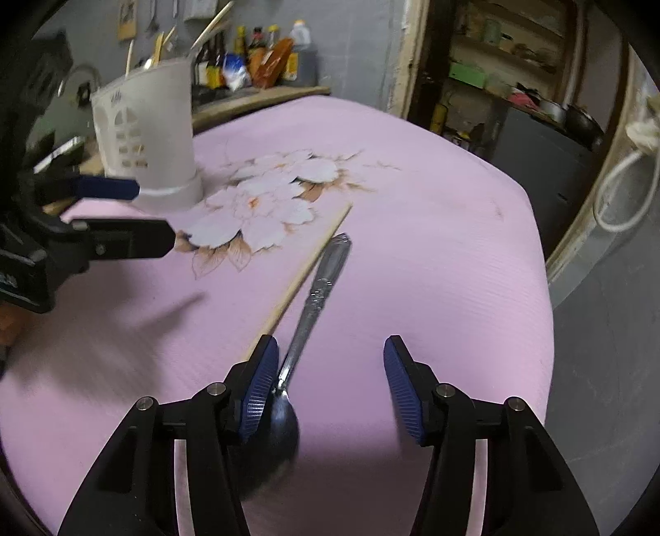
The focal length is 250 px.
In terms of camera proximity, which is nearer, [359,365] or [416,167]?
[359,365]

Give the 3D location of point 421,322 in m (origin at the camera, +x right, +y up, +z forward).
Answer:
(0.053, -0.027, 0.134)

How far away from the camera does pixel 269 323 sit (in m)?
0.130

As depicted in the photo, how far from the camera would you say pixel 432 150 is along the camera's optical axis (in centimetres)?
31.2

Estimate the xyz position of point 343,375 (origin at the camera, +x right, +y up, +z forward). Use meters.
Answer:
(0.008, -0.048, 0.115)

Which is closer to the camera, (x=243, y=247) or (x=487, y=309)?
(x=487, y=309)

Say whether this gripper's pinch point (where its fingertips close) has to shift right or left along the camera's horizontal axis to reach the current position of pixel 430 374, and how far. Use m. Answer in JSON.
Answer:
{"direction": "right", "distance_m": 0.038}

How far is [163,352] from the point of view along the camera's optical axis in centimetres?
11.0

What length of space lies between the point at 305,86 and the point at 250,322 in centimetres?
81.0

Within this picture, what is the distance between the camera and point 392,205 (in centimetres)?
21.1

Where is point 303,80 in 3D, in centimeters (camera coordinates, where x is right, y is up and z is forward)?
(-7.5, 61.4, 62.5)

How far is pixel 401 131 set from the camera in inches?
13.73

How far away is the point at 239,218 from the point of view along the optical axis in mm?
180

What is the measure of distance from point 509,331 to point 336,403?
115mm

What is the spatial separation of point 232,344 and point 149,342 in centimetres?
5.1

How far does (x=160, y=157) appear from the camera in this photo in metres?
0.153

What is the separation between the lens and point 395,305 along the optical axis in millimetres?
143

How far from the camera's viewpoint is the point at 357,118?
36.5 cm

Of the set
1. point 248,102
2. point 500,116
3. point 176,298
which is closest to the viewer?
point 176,298

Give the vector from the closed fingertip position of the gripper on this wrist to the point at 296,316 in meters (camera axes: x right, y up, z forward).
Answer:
(-0.018, 0.014, 0.005)

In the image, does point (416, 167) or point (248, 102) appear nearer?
point (416, 167)

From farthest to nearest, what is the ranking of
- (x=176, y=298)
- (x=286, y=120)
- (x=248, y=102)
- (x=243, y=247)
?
(x=248, y=102) > (x=286, y=120) > (x=243, y=247) > (x=176, y=298)

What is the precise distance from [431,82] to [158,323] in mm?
1622

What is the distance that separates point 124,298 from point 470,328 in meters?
0.218

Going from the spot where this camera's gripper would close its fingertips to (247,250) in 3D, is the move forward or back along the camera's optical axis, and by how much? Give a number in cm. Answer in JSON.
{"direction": "forward", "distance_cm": 3.4}

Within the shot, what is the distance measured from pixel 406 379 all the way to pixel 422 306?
6.6 centimetres

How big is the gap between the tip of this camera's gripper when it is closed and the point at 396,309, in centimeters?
4.3
